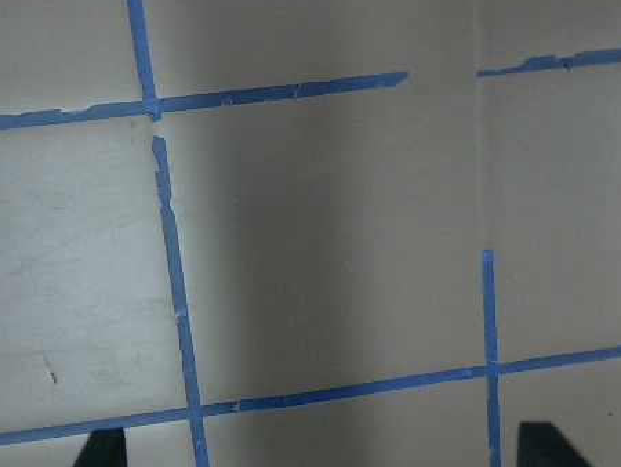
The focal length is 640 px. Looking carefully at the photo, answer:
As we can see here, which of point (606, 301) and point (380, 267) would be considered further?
point (606, 301)

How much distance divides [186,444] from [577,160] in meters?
0.38

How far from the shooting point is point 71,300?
1.540 ft

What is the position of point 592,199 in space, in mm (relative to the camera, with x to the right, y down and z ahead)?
(219, -27, 513)

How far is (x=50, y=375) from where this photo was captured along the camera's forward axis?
0.48 m

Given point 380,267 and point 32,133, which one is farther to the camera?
point 380,267

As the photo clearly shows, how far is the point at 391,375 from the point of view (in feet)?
1.72

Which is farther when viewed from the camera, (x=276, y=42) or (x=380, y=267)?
(x=380, y=267)

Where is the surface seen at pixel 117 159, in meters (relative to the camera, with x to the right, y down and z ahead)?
(-0.138, -0.053, 0.450)

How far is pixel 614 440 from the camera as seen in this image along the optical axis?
0.57 metres

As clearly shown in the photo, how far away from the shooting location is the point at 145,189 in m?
0.46

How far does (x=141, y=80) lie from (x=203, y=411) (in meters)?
0.26

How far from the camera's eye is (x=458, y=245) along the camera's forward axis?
505mm

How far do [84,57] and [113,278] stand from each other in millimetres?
161

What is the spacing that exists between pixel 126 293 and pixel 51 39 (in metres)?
0.19

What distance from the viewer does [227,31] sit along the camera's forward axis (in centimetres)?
43.9

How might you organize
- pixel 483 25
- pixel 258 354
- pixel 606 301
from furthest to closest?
pixel 606 301
pixel 258 354
pixel 483 25

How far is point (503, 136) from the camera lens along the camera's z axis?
489mm

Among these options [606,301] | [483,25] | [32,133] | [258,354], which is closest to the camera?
[32,133]

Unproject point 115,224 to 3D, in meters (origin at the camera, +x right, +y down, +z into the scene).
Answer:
(-0.143, -0.006, 0.461)

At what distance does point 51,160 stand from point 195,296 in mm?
144

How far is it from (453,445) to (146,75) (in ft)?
1.26

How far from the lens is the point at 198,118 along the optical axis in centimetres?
45.1
